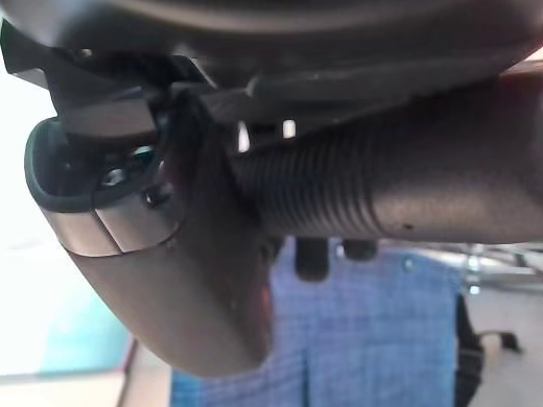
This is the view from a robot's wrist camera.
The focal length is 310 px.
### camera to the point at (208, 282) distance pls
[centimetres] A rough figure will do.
6

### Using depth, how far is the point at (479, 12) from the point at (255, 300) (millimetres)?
61

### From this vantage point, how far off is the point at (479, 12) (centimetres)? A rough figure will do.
4

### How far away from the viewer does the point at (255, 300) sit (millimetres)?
70

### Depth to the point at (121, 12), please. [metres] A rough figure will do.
0.04

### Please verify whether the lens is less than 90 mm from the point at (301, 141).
yep

